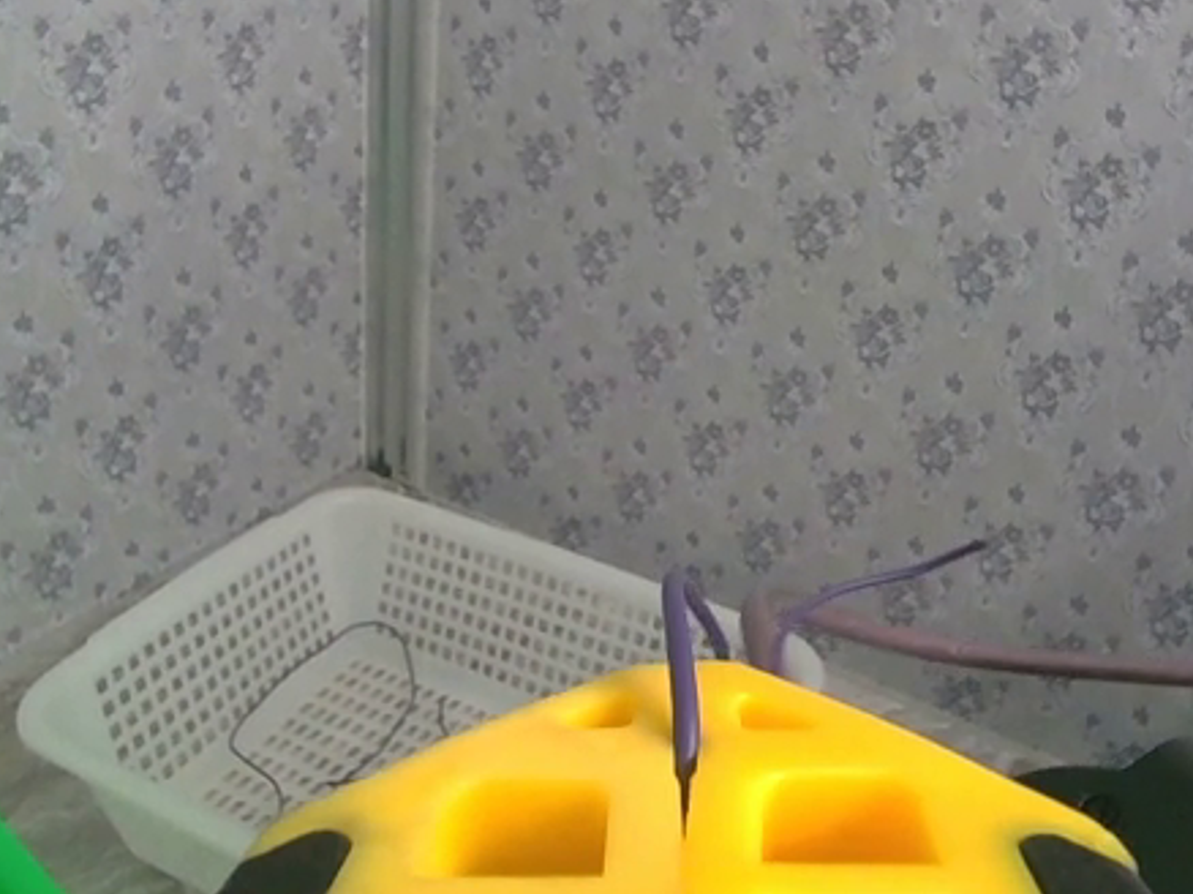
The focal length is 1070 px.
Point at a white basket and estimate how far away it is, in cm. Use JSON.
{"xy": [505, 620], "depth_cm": 67.6}
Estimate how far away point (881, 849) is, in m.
0.071
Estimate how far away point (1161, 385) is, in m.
0.662
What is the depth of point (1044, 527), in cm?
72.4
